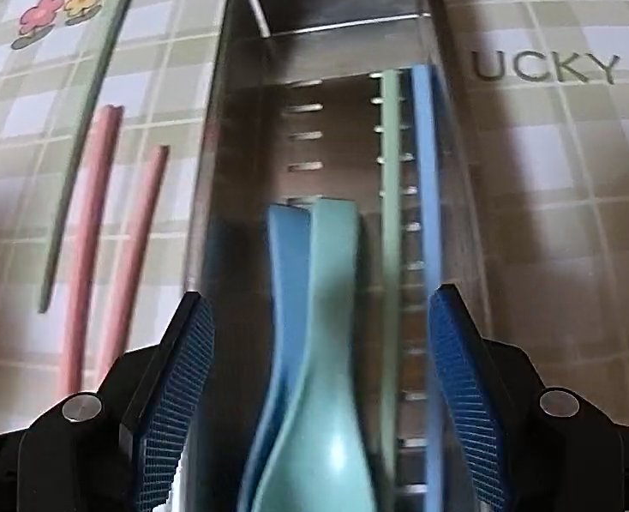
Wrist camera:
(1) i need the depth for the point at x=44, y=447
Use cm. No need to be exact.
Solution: 7 cm
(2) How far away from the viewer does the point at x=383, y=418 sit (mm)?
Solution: 170 mm
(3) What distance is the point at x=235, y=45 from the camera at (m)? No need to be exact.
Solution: 0.21 m
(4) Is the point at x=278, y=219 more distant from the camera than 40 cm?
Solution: nope
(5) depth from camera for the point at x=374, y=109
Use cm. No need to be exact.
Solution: 22 cm
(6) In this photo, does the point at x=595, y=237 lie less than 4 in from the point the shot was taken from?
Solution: nope
